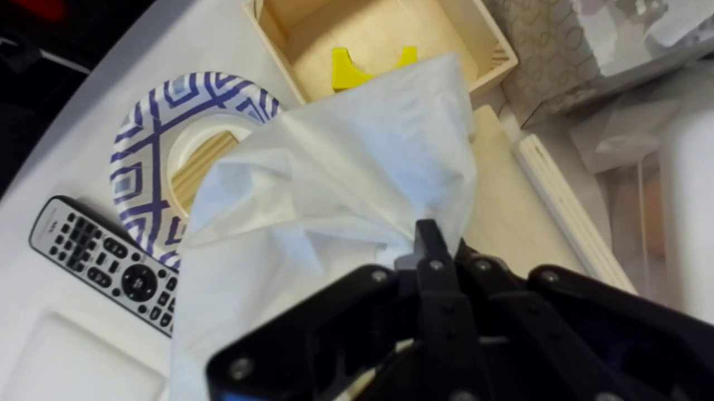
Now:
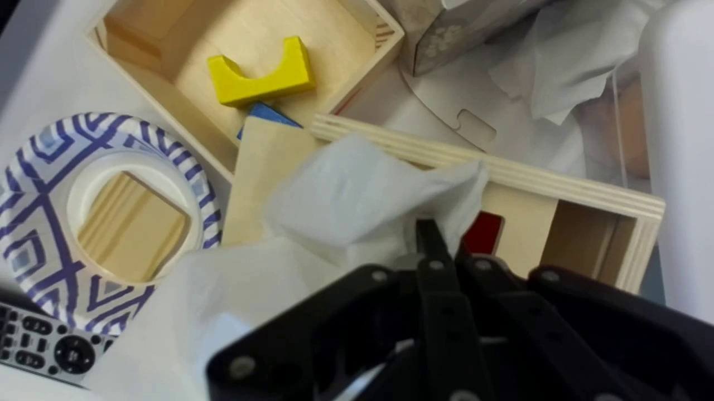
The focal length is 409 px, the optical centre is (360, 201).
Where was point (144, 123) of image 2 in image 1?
[263, 91]
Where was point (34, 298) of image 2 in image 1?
[124, 221]
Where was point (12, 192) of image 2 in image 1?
[135, 125]
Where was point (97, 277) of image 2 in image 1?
[177, 219]
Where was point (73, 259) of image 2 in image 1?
[162, 197]
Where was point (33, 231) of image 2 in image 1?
[139, 163]
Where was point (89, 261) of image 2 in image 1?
[174, 203]
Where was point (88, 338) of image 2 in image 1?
[155, 271]
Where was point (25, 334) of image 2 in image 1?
[103, 253]
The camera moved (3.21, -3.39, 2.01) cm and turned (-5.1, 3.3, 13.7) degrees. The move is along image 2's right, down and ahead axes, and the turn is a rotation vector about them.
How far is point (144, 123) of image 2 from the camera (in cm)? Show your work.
Match in image 1: (263, 91)
Lens distortion: small
With the camera's turn undone = (263, 91) rotated by (5.1, -3.3, -13.7) degrees = (206, 79)
Disparity in x = 206 - 144 = 62 px
Pixels from centre = 206 - 360 = -154 px
Depth = (focal length × move right - pixels from centre × move ahead) / disparity = (409 × 3.21 - (-154) × 2.01) / 62 = (1312.89 - (-309.54)) / 62 = 1622.43 / 62 = 26.2 cm
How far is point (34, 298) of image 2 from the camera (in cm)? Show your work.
Match in image 1: (124, 221)
Lens distortion: small
With the camera's turn undone = (124, 221) rotated by (5.1, -3.3, -13.7) degrees = (101, 245)
Disparity in x = 101 - 34 = 67 px
Pixels from centre = 101 - 360 = -259 px
Depth = (focal length × move right - pixels from centre × move ahead) / disparity = (409 × 3.21 - (-259) × 2.01) / 67 = (1312.89 - (-520.59)) / 67 = 1833.48 / 67 = 27.4 cm
